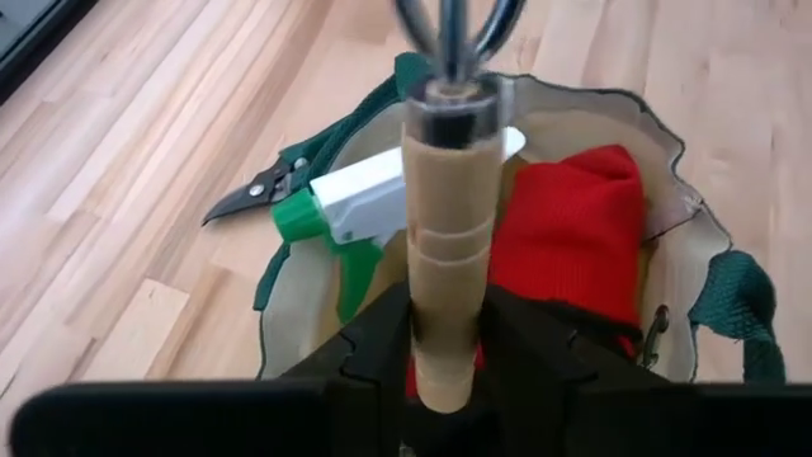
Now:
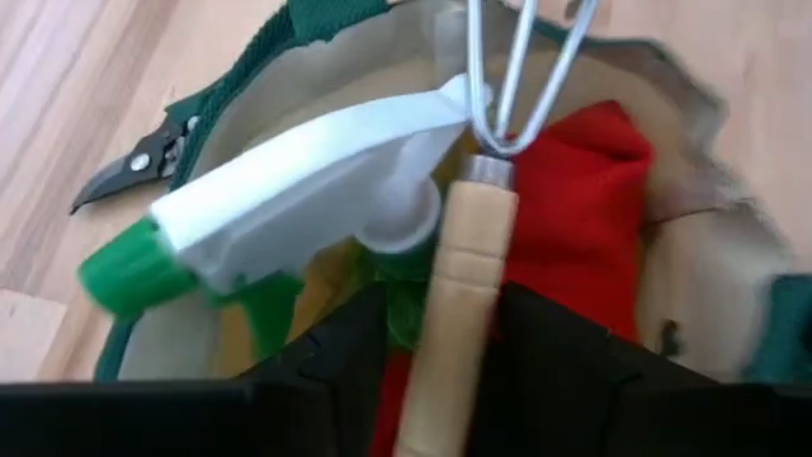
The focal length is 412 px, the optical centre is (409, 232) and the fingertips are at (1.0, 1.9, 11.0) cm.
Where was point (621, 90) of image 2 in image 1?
[625, 138]
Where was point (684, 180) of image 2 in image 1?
[669, 202]
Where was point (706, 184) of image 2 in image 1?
[676, 200]
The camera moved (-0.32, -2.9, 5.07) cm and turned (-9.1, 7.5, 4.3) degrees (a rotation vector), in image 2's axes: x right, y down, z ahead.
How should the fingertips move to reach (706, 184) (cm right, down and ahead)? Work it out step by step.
In image 1: (676, 200)
Lens distortion: small
With the camera's turn undone = (676, 200) rotated by (9.1, -7.5, -4.3) degrees = (606, 120)
Shift in x = 606 − 706 = -100 px
Pixels from centre = 606 − 409 = 197 px
Depth = (focal length × move right − pixels from centre × move ahead) / shift = (412 × (-0.32) − 197 × 5.07) / (-100) = (-131.84 − 998.79) / (-100) = -1130.63 / (-100) = 11.3 cm
Right of the camera = (x − centre x) × depth / focal length = (706 − 409) × 11.3 / 412 = 8.1 cm
Down from the camera = (y − centre y) × depth / focal length = (184 − 232) × 11.3 / 412 = -1.3 cm
From the fingertips = (right, down, depth) − fingertips = (8.1, -1.3, 11.3) − (1.0, 1.9, 11.0) = (7.1, -3.2, 0.3) cm
Between the fingers? no
